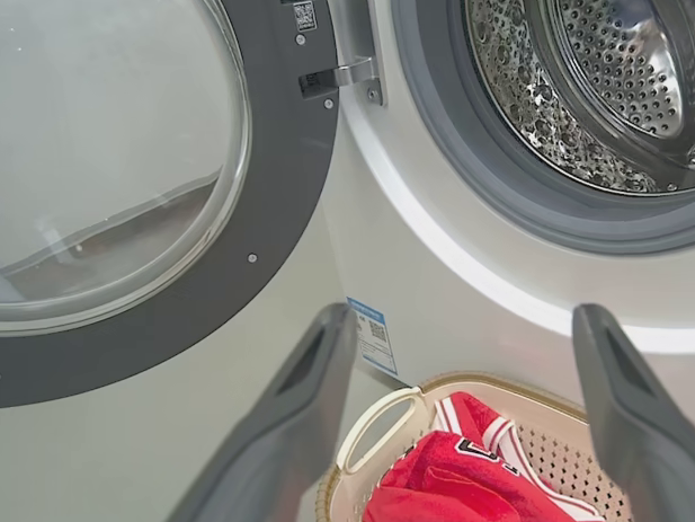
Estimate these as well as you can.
Check: the surface at <143, 245> nearer than 70 centimeters to camera?
1) No
2) Yes
Answer: 2) Yes
distance from camera to the surface at <83, 369>?
1) 10.1 centimeters
2) 21.2 centimeters
3) 44.4 centimeters
4) 93.2 centimeters
Answer: 3) 44.4 centimeters
I need to know: is the surface at <523, 7> over 30 centimeters from the camera?
1) No
2) Yes
Answer: 2) Yes
Which has more distance from the camera: the surface at <301, 150> or the surface at <604, 208>?
1) the surface at <604, 208>
2) the surface at <301, 150>
Answer: 2) the surface at <301, 150>
